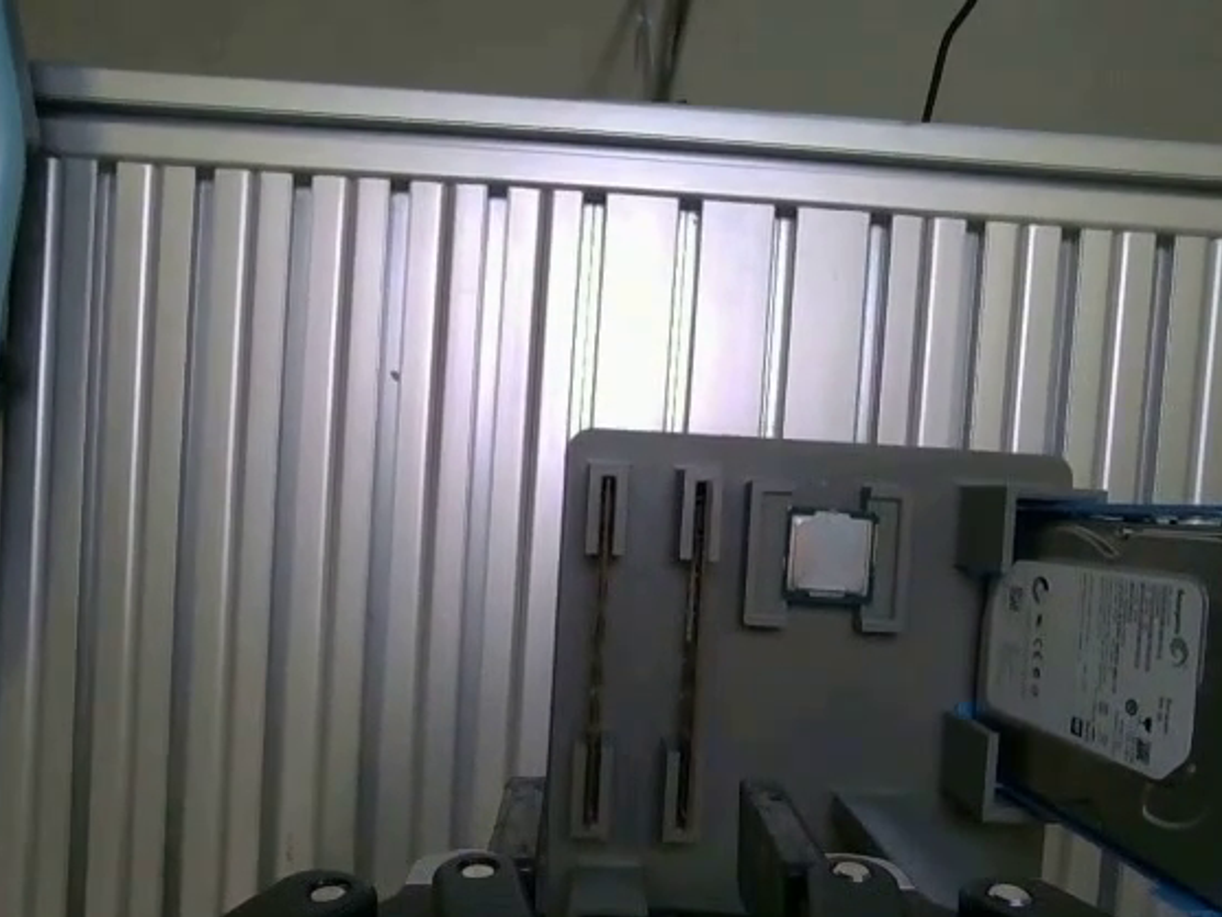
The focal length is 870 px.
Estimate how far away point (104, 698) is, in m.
0.36
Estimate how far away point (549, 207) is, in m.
0.35
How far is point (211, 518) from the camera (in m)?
0.35
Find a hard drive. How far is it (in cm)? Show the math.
Position in the image: (1119, 661)
Edges: (1130, 523), (1130, 856)
Size in the image = 856 - 523 = 333 px
Physical size ~ 10.0 cm
Depth = focal length * physical size / size in the image = 870 * 10.0 / 333 = 26.1 cm
